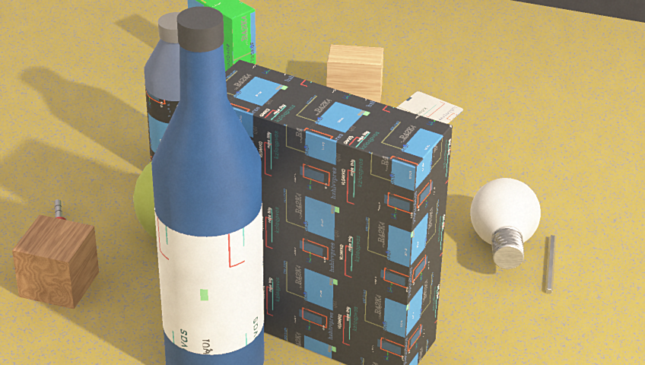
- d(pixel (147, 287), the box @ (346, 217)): 230mm
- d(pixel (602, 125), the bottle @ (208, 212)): 532mm
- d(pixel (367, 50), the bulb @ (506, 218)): 279mm
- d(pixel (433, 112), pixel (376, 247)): 389mm
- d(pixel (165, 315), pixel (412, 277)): 185mm
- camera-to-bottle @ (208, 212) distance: 974mm
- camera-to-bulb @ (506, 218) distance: 1178mm
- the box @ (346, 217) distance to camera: 1019mm
